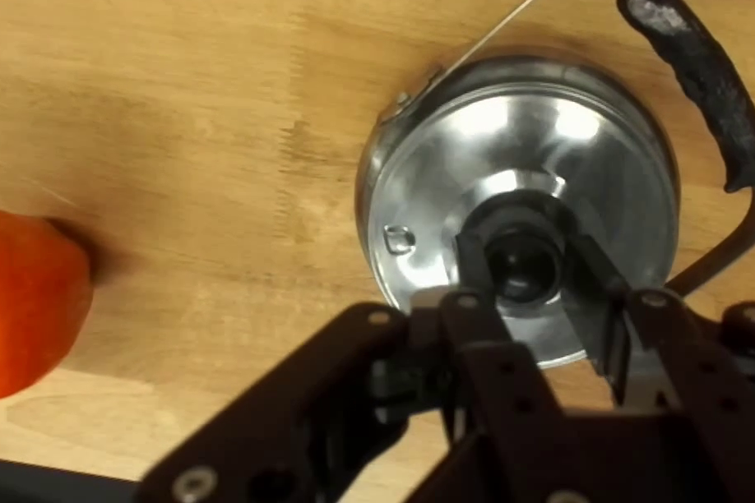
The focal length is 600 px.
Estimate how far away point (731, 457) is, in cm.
7.6
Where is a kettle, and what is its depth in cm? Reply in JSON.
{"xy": [518, 159], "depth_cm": 18.5}
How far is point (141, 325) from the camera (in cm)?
30.5
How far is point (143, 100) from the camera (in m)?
0.262
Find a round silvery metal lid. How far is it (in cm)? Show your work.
Pixel: (533, 126)
Opposite edges: (365, 192), (672, 161)
Apparent size = sqrt((672 - 365)**2 + (192 - 161)**2) = 309 px
Physical size ~ 10.0 cm
Depth = focal length * physical size / apparent size = 600 * 10.0 / 309 = 19.4 cm
